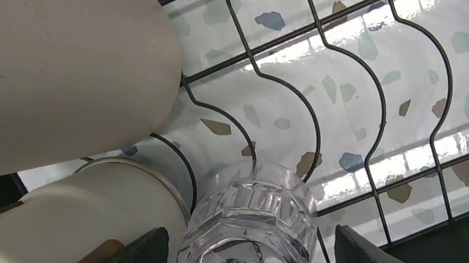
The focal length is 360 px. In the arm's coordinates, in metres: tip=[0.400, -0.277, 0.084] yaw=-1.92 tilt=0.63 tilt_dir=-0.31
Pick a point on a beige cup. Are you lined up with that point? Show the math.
Beige cup: pixel (78, 58)
Spot straight below the gripper: (252, 232)
Gap right in the image: about -0.043 m
Gap up in the image: about 0.065 m
Image right, in the arm's axes = (cos(yaw), sin(yaw)) = (cos(-1.92), sin(-1.92)) = (-0.342, -0.940)
Image up, in the arm's axes = (-sin(yaw), cos(yaw)) = (0.940, -0.342)
Move = gap right * image right + gap up * image up = -0.043 * (-0.342, -0.940) + 0.065 * (0.940, -0.342) = (0.076, 0.018) m
Target = tip + move = (0.400, -0.277) + (0.076, 0.018) = (0.476, -0.259) m
Distance to move = sqrt(0.076^2 + 0.018^2) = 0.078 m
Lined up (within 0.02 m)? 0.078 >= 0.02, so no
